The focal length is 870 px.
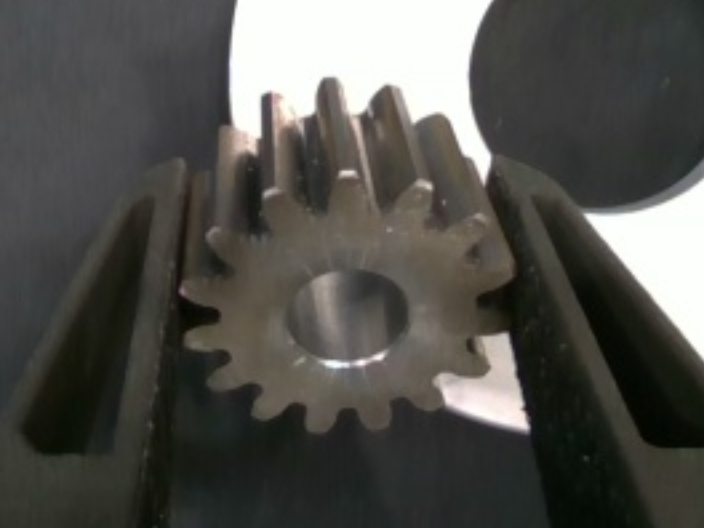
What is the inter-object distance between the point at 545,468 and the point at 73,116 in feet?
0.38

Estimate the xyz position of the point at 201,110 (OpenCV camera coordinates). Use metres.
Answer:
(-0.030, -0.030, 0.167)

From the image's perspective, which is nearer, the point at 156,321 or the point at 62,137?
the point at 156,321

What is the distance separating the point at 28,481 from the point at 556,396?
0.181ft

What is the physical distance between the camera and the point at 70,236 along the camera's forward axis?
0.566ft

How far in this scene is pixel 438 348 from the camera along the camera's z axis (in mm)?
109

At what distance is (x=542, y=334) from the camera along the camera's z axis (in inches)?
3.91

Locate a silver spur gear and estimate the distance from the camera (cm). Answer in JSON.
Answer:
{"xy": [340, 260], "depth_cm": 10.1}

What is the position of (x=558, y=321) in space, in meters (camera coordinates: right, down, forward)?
(0.021, 0.006, 0.094)

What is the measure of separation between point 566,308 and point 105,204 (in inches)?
4.19

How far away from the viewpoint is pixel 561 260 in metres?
0.10

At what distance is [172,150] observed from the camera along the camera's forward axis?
0.17 meters

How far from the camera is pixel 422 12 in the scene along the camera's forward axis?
157 millimetres

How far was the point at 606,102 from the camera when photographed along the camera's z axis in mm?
167

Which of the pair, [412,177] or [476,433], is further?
[476,433]

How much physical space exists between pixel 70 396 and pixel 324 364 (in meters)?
0.04

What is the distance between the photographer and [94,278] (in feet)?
0.31

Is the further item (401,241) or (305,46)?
(305,46)
